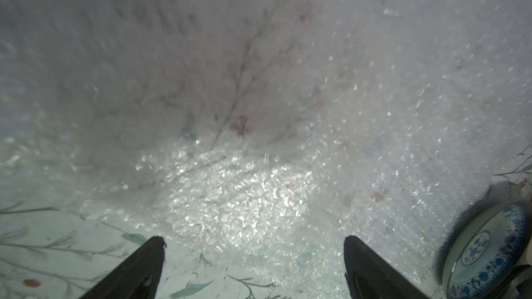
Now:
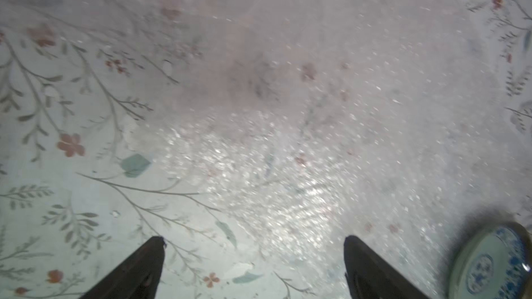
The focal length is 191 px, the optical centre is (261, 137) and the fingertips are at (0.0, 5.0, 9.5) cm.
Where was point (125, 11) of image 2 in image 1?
out of view
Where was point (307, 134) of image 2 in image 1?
[245, 88]
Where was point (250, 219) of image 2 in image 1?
[178, 226]
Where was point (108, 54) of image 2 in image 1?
out of view
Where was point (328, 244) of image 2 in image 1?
[296, 233]
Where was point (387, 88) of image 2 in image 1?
out of view
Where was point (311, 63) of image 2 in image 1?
out of view
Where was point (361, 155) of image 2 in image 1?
[332, 111]
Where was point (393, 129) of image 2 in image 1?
[383, 62]
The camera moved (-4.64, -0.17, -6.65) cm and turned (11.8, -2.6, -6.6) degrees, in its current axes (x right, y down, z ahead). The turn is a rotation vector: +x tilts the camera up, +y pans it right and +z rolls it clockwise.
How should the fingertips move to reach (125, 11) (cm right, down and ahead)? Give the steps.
Same point in image 1: out of view, so can't triangulate
Depth by eye ≈ 13.9 cm
Right of the camera ≈ -9.9 cm
Down from the camera ≈ -8.7 cm
Offset = (right, down, depth) - fingertips = (-9.9, -8.7, 13.9) - (0.0, 5.0, 9.5) = (-9.9, -13.7, 4.4) cm
Would closing now pinch that exact spot? no
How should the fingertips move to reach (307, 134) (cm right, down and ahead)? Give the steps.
Same point in image 1: (245, 88)
Lens distortion: small
With the camera's turn undone = (245, 88) rotated by (-11.8, 2.6, 6.6) degrees = (257, 127)
Disparity in x = 257 - 307 = -50 px
Pixels from centre = 257 - 261 = -4 px
Depth = (focal length · move right - pixels from centre · move ahead) / disparity = (191 · (-4.64) - (-4) · (-6.65)) / (-50) = (-886.24 - 26.6) / (-50) = -912.84 / (-50) = 18.3 cm
Right of the camera = (x - centre x) · depth / focal length = (307 - 261) · 18.3 / 191 = 4.4 cm
Down from the camera = (y - centre y) · depth / focal length = (134 - 137) · 18.3 / 191 = -0.3 cm
Offset = (right, down, depth) - fingertips = (4.4, -0.3, 18.3) - (0.0, 5.0, 9.5) = (4.4, -5.3, 8.8) cm
Would closing now pinch that exact spot? no
